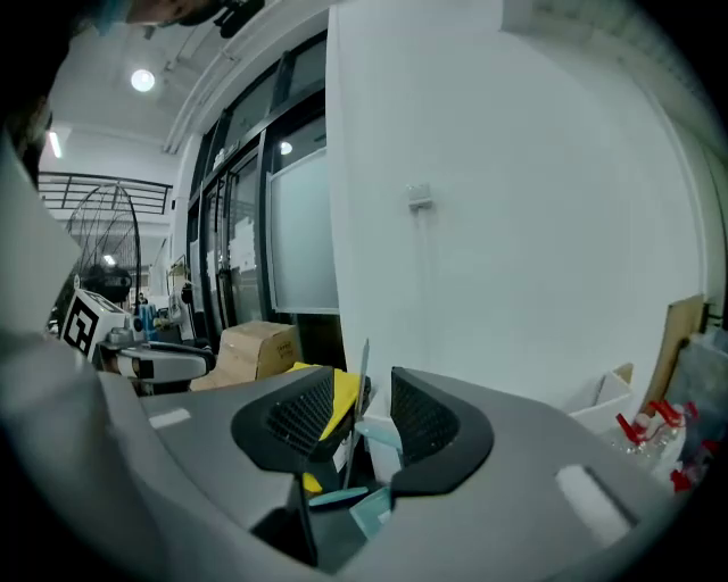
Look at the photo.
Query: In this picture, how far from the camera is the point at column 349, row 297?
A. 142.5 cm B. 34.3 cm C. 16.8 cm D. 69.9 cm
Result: D
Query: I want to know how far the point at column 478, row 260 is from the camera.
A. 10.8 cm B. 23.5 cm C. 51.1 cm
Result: C
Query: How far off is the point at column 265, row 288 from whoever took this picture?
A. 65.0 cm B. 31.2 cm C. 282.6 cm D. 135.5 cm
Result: D
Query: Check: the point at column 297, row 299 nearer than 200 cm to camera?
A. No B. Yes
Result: B
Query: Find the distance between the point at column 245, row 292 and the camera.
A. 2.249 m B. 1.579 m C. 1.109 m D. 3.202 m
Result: B
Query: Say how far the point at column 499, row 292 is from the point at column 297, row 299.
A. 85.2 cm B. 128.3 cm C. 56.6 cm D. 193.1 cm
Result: B
